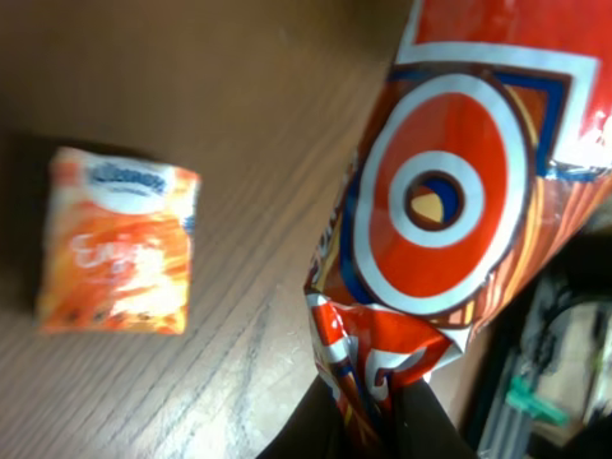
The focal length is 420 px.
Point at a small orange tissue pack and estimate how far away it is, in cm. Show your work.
Pixel: (117, 242)
Opposite edges: (110, 331), (125, 157)
Apparent span = √((125 - 110)² + (331 - 157)²) = 175 px
Real span ≈ 7.0 cm
Depth = focal length · real span / apparent span = 420 · 7.0 / 175 = 16.8 cm
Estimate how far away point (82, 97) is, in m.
0.186
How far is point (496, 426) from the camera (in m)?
0.337
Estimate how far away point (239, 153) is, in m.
0.231
